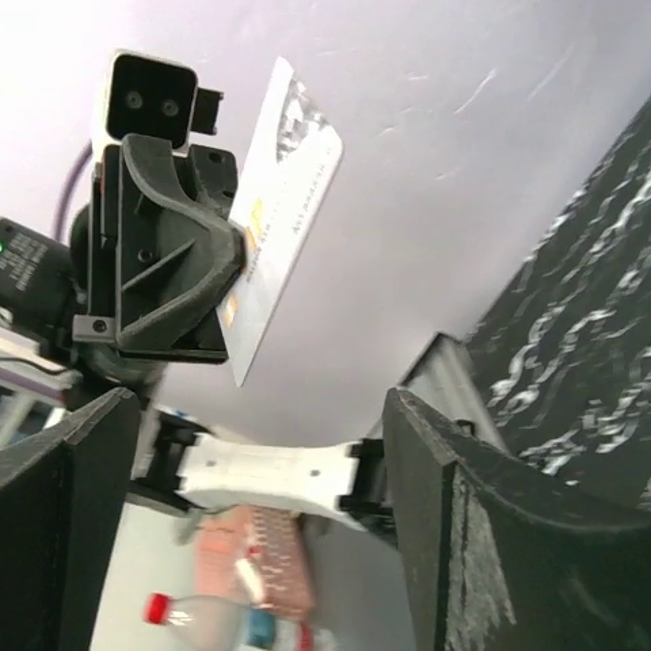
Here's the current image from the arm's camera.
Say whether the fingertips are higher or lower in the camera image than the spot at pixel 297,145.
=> The fingertips are lower in the camera image.
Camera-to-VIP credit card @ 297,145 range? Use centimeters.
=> The z-distance from the camera to the VIP credit card @ 297,145 is 15.2 centimeters.
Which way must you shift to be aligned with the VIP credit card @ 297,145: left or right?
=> In this image, the VIP credit card @ 297,145 sits on the gripper's right.
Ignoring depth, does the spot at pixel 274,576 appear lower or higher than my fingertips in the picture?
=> In the picture, the spot at pixel 274,576 appears lower than the fingertips.
